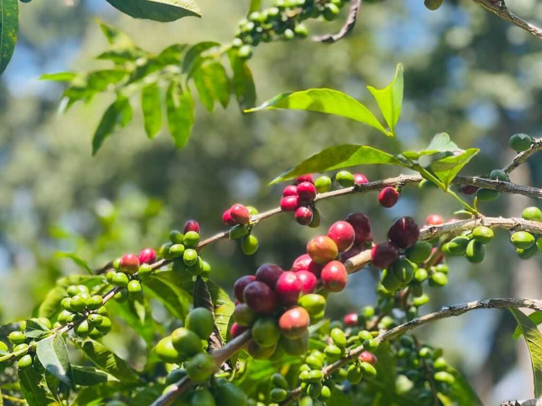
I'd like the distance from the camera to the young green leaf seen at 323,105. ~40.0cm.
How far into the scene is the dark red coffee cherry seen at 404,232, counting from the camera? ~41.0cm.
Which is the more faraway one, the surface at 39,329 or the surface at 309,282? The surface at 39,329.
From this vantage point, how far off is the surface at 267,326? ~35.1cm.
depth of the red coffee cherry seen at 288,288 ~35.7cm.
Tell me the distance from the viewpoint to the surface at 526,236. ~44.6cm.
